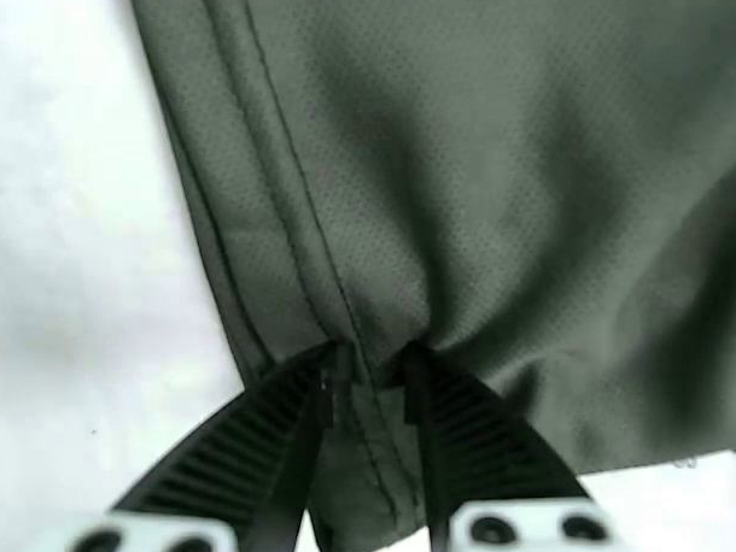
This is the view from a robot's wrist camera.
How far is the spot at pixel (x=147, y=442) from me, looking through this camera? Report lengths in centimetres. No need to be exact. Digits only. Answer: 14
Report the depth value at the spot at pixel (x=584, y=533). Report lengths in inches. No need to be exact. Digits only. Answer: 3
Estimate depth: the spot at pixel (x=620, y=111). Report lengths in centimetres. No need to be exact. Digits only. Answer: 11
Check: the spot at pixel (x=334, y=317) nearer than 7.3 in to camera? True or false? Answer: True
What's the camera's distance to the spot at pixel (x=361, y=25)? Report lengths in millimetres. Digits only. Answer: 105
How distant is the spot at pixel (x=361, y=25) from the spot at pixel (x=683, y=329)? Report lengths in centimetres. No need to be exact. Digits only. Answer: 10
